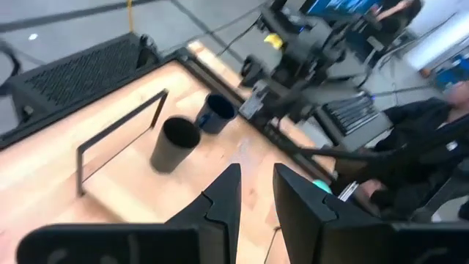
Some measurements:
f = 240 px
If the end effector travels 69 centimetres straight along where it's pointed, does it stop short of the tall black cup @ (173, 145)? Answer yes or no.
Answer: No.
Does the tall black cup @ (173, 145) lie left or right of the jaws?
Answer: Left.
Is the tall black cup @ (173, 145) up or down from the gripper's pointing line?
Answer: Down.
